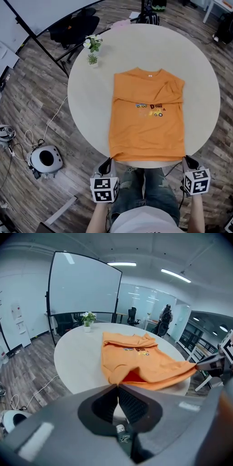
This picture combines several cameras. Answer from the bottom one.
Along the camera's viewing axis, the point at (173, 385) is 220 millimeters out.
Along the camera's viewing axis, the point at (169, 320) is 1814 millimeters out.
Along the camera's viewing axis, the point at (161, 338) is 718 millimeters out.
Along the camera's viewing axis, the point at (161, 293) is 2546 millimeters out.
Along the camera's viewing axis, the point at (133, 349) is 372 millimeters out.
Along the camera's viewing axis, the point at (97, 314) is 4141 millimeters out.
